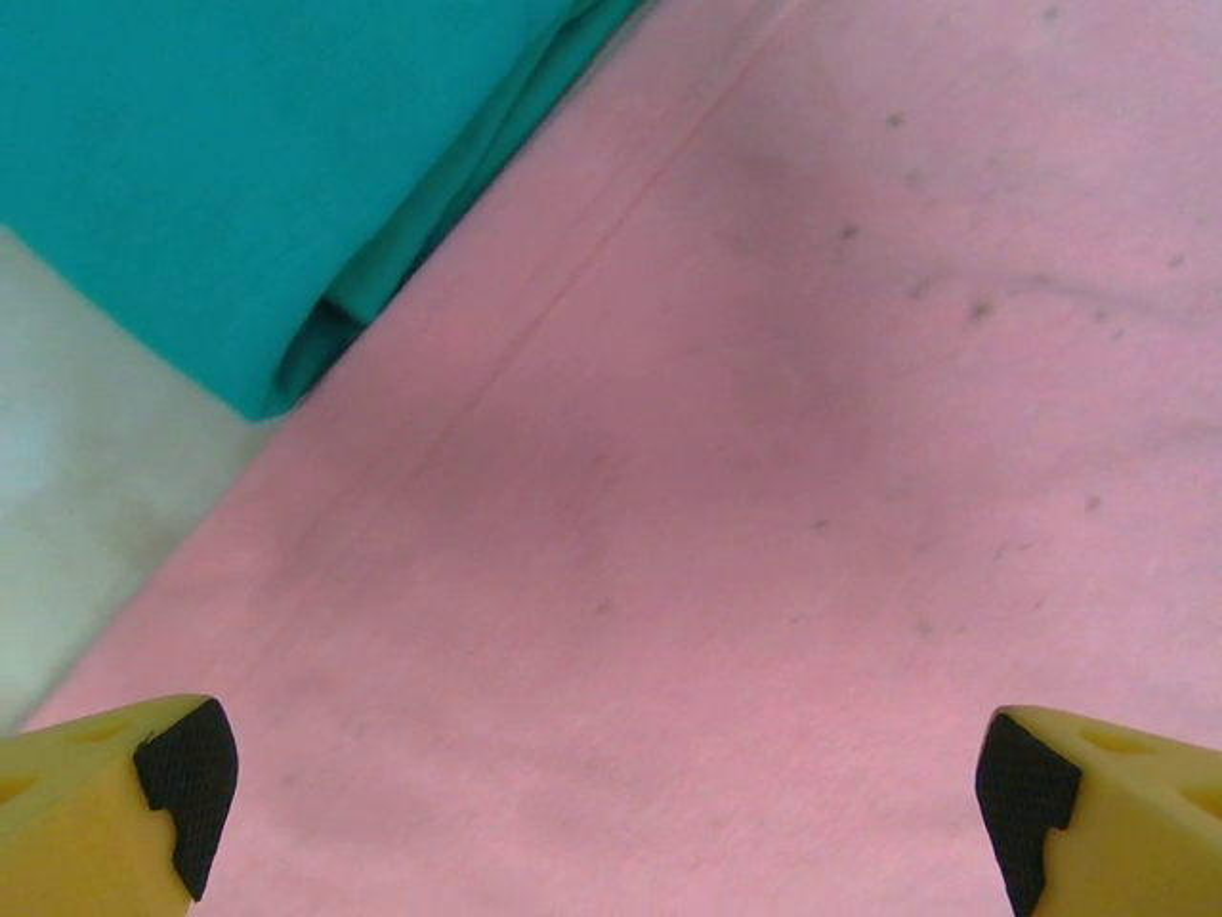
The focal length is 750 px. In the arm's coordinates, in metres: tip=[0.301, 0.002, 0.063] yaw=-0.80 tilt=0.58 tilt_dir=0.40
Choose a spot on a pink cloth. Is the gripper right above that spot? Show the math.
Pink cloth: at (783, 444)
Spot straight below the gripper: (539, 662)
Gap right in the image ≈ 0.050 m
Gap up in the image ≈ 0.045 m
Image right, in the arm's axes = (cos(yaw), sin(yaw)) = (cos(-0.80), sin(-0.80)) = (0.697, -0.717)
Image up, in the arm's axes = (-sin(yaw), cos(yaw)) = (0.717, 0.697)
Move = gap right × image right + gap up × image up = 0.050 × (0.697, -0.717) + 0.045 × (0.717, 0.697) = (0.067, -0.004) m
Goal = tip + move = (0.301, 0.002) + (0.067, -0.004) = (0.368, -0.002) m
Distance to move = √(0.067² + (-0.004)²) = 0.067 m
Lined up (within 0.02 m)? 0.067 ≥ 0.02, so no
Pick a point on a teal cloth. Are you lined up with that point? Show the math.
Teal cloth: at (235, 170)
Spot straight below the gripper: (539, 662)
Gap right in the image ≈ -0.050 m
Gap up in the image ≈ 0.076 m
Image right, in the arm's axes = (cos(yaw), sin(yaw)) = (cos(-0.80), sin(-0.80)) = (0.697, -0.717)
Image up, in the arm's axes = (-sin(yaw), cos(yaw)) = (0.717, 0.697)
Move = gap right × image right + gap up × image up = -0.050 × (0.697, -0.717) + 0.076 × (0.717, 0.697) = (0.020, 0.089) m
Goal = tip + move = (0.301, 0.002) + (0.020, 0.089) = (0.321, 0.091) m
Distance to move = √(0.020² + 0.089²) = 0.091 m
Lined up (within 0.02 m)? 0.091 ≥ 0.02, so no
